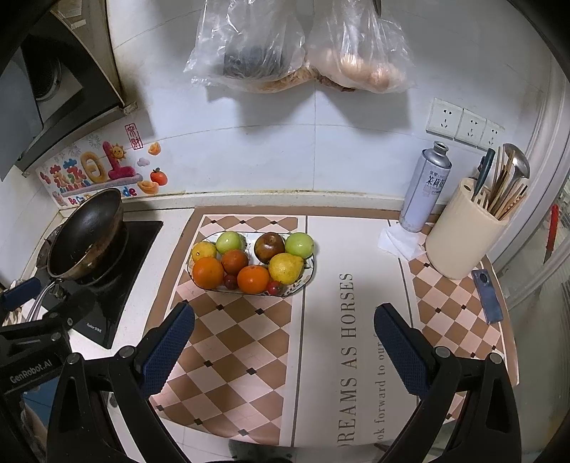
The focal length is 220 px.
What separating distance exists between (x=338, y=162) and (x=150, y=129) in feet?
1.577

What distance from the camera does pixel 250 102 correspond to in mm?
387

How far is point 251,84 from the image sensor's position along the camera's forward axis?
321 millimetres

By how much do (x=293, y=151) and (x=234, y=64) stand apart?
0.266 meters

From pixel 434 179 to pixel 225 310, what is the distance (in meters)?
0.522

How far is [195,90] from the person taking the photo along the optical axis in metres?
0.360

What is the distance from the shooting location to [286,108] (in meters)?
0.394

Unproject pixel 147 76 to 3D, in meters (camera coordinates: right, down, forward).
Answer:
(-0.304, -0.371, 0.313)

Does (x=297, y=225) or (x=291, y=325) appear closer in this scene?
(x=291, y=325)

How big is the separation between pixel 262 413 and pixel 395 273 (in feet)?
1.280

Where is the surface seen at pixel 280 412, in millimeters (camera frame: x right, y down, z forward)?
(-4, 283, 283)

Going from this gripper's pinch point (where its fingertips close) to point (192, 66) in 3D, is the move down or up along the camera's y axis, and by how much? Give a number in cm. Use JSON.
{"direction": "up", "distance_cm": 28.5}

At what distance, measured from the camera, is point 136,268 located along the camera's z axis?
48.1 centimetres

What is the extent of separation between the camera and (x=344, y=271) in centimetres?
45.6

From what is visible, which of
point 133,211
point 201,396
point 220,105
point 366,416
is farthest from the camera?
point 133,211

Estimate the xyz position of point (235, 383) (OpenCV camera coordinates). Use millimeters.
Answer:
(-83, 246, 319)

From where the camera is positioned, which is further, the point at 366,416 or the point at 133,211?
the point at 133,211

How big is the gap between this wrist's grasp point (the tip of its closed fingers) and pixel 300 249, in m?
0.294

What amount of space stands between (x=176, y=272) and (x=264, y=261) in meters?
0.219

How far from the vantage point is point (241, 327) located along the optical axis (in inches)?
15.29

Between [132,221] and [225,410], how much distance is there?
2.034 feet

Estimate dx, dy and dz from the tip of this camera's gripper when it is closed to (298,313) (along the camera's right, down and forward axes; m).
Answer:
(0.028, 0.099, 0.274)

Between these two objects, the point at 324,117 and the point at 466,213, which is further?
the point at 324,117

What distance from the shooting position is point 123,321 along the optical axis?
39.0cm

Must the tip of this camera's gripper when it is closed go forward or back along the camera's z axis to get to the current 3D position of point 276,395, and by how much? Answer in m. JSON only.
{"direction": "forward", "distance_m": 0.175}

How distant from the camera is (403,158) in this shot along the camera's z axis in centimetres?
45.0

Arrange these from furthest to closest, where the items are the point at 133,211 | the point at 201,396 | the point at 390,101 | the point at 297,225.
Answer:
the point at 133,211 → the point at 297,225 → the point at 390,101 → the point at 201,396
